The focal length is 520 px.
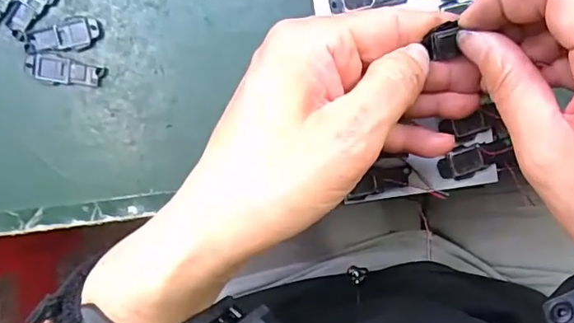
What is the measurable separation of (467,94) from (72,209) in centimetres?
22.2

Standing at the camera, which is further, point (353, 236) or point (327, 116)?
point (353, 236)

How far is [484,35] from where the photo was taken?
0.20 metres

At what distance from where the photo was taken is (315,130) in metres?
0.18

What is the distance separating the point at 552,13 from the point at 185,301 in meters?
0.17

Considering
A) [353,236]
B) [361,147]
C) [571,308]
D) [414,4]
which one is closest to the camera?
[361,147]

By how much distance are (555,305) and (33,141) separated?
0.938 ft

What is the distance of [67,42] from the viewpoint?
301mm

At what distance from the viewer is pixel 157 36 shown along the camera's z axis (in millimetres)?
299

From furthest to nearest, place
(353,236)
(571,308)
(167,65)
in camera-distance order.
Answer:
(353,236) > (167,65) > (571,308)

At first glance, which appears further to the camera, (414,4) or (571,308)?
(414,4)

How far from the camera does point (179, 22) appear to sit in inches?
11.69

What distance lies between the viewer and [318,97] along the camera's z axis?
0.626 ft

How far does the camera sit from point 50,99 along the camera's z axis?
0.30 metres

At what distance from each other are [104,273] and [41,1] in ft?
0.55

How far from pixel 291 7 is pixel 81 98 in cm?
12.4

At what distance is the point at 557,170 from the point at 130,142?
0.22 meters

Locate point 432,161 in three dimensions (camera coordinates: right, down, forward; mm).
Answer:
(75, 0, 258)

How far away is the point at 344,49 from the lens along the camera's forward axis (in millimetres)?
194

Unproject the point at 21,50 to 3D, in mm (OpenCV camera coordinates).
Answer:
(-140, -59, 303)

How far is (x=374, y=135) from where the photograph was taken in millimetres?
185

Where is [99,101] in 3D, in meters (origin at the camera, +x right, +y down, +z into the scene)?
(-0.100, -0.032, 0.302)

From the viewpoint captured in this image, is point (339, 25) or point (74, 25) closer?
point (339, 25)
